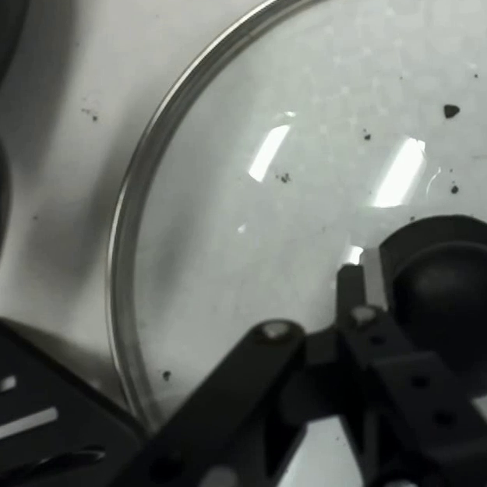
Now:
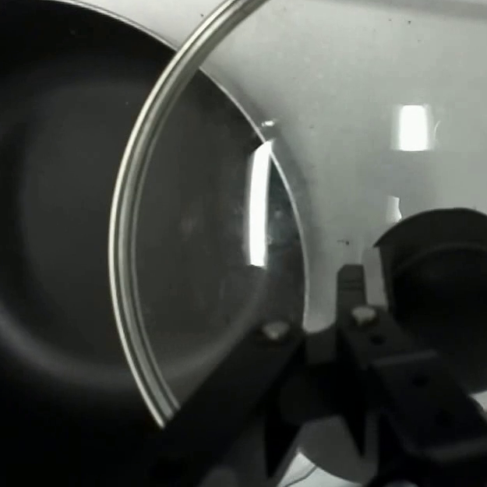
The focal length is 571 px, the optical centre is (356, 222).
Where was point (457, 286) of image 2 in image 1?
moved
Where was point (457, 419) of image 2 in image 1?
on the gripper
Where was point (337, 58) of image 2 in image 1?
out of view
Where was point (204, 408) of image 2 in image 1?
on the gripper
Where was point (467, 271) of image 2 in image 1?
moved
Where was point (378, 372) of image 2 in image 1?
on the gripper
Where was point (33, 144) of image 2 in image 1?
out of view
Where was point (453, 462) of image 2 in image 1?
on the gripper
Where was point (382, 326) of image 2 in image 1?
on the gripper
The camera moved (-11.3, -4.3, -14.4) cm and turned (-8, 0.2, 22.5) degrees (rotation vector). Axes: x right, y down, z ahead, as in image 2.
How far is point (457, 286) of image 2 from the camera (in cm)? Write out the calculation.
Match in image 1: it moved, so can't triangulate
Depth: about 16.3 cm
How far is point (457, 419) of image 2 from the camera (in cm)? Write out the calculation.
Match in image 1: it moves with the camera, so can't triangulate
Depth: about 8.8 cm
